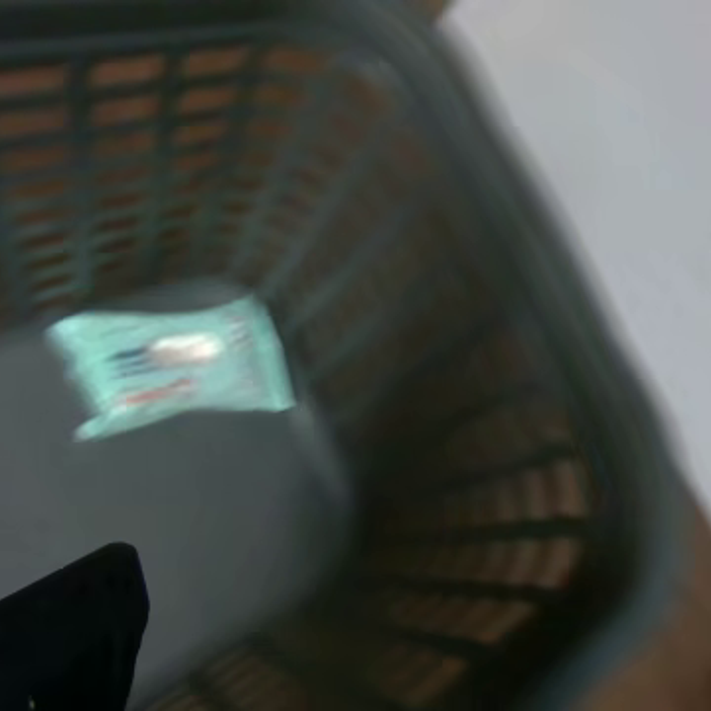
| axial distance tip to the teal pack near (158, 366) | 28.3 cm |
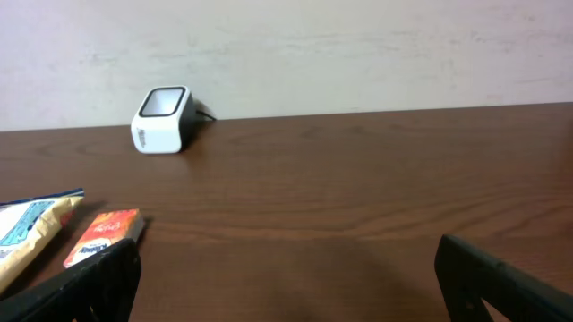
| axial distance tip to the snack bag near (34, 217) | 19.1 cm |
